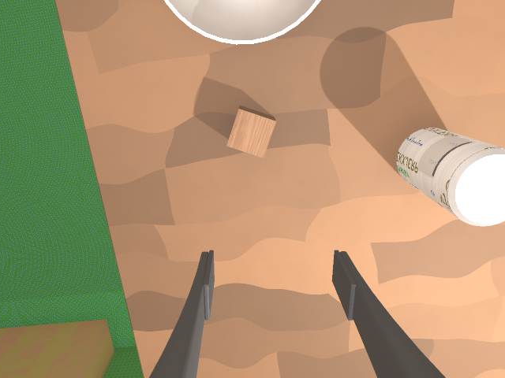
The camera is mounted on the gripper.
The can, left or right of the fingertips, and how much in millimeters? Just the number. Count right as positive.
+166

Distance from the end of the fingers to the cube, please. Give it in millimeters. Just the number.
268

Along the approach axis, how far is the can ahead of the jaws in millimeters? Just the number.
182

